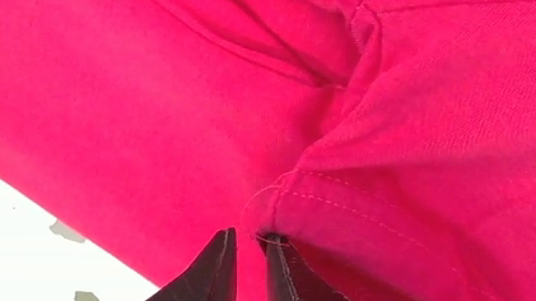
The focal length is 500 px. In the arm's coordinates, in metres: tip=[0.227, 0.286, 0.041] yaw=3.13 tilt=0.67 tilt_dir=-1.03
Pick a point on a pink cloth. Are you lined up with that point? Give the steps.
Pink cloth: pixel (387, 69)
Where the gripper would land if it went straight down: (263, 229)
Error right in the image ≈ 0.035 m
Error up in the image ≈ 0.051 m
Image right, in the arm's axes = (cos(yaw), sin(yaw)) = (cos(3.13), sin(3.13)) = (-1.000, 0.012)
Image up, in the arm's axes = (-sin(yaw), cos(yaw)) = (-0.012, -1.000)
Move = error right × image right + error up × image up = 0.035 × (-1.000, 0.012) + 0.051 × (-0.012, -1.000) = (-0.036, -0.051) m
Goal = tip + move = (0.227, 0.286) + (-0.036, -0.051) = (0.191, 0.235) m
Distance to move = √((-0.036)² + (-0.051)²) = 0.062 m
Lined up (within 0.02 m)? 0.062 ≥ 0.02, so no
